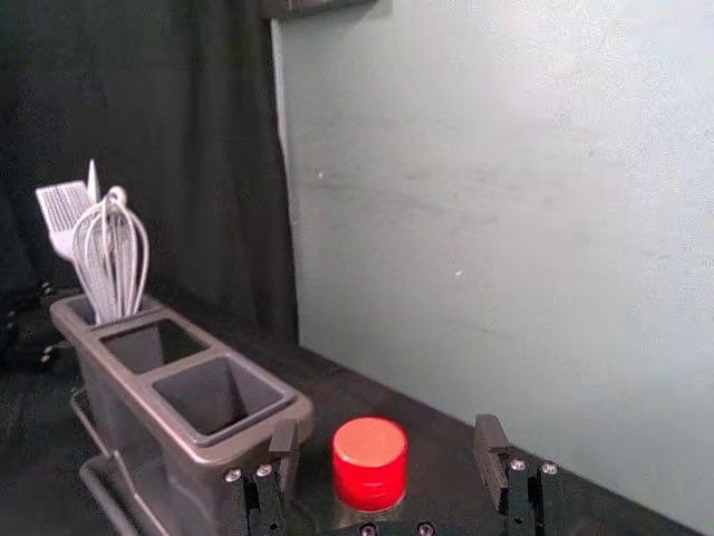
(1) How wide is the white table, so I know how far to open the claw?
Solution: This image doesn't seem to have a white table in it.
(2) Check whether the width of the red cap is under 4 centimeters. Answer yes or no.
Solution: Yes.
